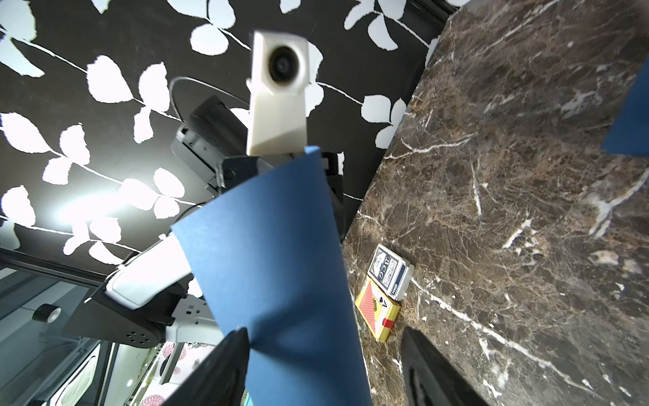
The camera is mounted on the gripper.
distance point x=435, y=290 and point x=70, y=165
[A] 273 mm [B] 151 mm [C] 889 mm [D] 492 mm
[C] 889 mm

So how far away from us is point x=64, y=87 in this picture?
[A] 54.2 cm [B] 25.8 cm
[A] 54.2 cm

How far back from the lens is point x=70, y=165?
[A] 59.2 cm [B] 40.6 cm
[A] 59.2 cm

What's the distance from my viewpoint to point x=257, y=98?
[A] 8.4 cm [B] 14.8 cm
[B] 14.8 cm

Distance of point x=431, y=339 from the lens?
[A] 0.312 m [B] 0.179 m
[A] 0.312 m

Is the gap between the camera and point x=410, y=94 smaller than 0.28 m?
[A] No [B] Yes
[A] No

